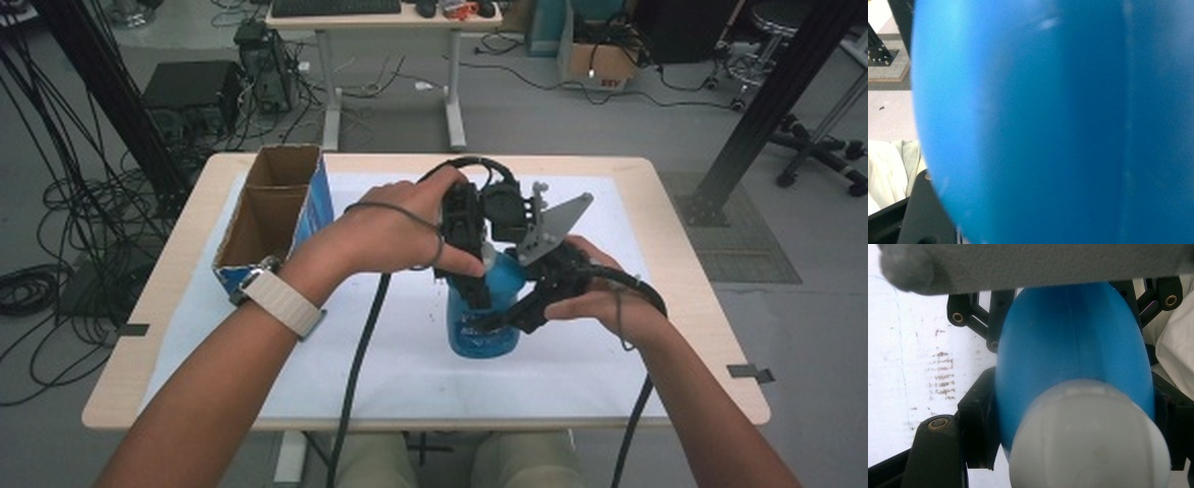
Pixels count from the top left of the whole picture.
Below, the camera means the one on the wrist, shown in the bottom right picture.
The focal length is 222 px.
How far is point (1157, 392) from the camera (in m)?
0.08
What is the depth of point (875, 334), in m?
0.32
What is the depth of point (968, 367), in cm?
32.4
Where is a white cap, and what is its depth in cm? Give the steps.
Pixel: (1089, 439)
Opposite edges: (1017, 433), (1159, 433)
Size in the image = 1159 − 1017 = 142 px
Physical size ≈ 3.7 cm
Depth = focal length × physical size / size in the image = 222 × 3.7 / 142 = 5.8 cm
